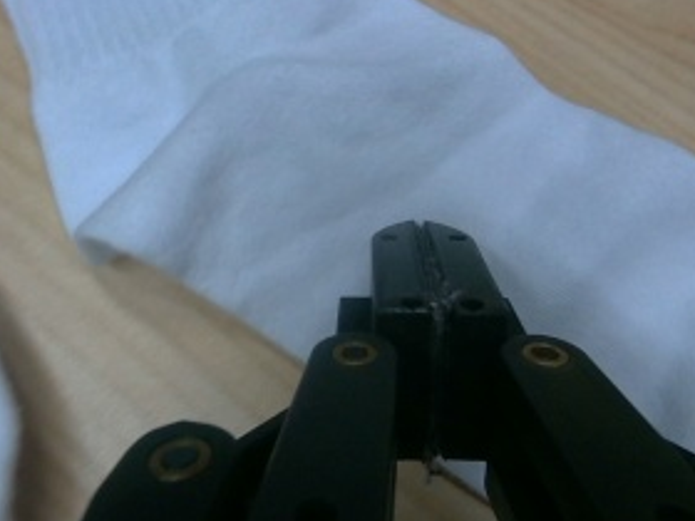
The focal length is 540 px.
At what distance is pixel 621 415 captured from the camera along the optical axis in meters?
0.06

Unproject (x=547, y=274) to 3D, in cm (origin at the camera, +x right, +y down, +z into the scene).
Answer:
(3.6, 0.2, 9.6)

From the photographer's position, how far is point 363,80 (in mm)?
121

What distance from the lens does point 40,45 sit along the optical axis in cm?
11.7

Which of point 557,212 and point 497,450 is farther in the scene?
point 557,212

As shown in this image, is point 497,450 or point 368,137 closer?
point 497,450

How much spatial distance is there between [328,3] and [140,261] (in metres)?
0.07

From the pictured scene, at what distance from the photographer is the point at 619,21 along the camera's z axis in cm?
12.8

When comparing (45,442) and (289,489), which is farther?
(45,442)

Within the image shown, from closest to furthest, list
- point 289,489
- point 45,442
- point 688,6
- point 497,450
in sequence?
point 289,489 → point 497,450 → point 45,442 → point 688,6

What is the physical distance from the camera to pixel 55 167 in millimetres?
113

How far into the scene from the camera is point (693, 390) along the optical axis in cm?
9.3

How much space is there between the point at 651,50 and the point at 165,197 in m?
0.12

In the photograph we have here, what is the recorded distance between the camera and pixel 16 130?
11.4 cm

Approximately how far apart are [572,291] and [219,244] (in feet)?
0.23

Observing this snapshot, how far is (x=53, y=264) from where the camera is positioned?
0.359ft

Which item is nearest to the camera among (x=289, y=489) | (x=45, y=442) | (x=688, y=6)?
(x=289, y=489)

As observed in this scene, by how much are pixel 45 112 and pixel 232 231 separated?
4.7cm

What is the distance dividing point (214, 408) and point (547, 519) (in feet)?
0.21

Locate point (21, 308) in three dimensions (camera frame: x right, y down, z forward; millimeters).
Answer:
(-64, 9, 108)

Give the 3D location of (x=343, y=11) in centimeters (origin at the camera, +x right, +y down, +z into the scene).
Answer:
(-0.1, -5.8, 12.3)

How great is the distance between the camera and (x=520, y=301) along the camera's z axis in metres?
0.10

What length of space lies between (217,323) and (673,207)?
0.318ft
